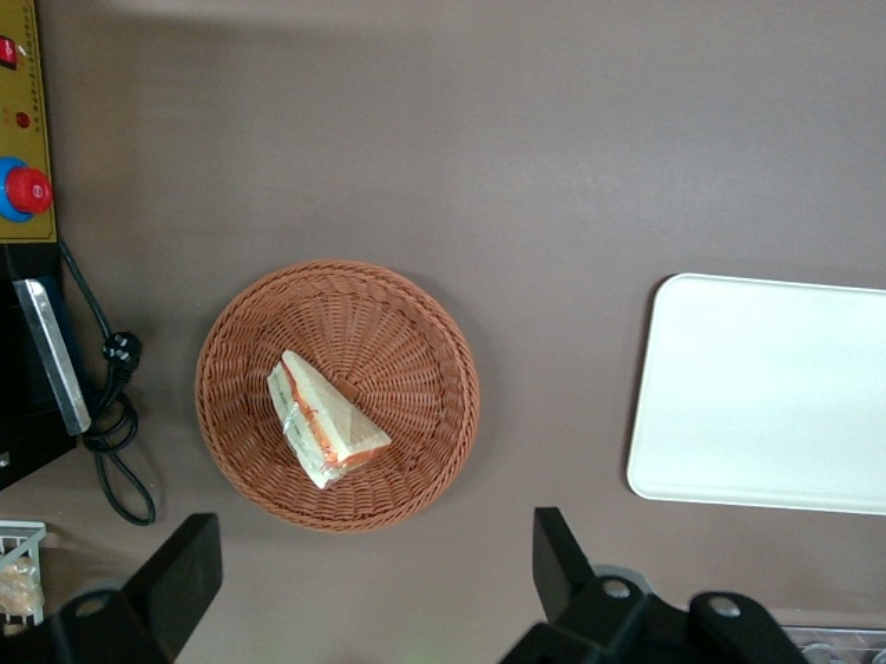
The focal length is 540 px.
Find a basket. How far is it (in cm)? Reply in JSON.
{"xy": [416, 457], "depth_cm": 60.8}
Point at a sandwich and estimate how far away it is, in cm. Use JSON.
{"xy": [323, 419], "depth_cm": 51.3}
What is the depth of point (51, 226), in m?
0.55
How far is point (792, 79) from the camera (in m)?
0.55
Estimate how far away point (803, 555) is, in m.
0.66
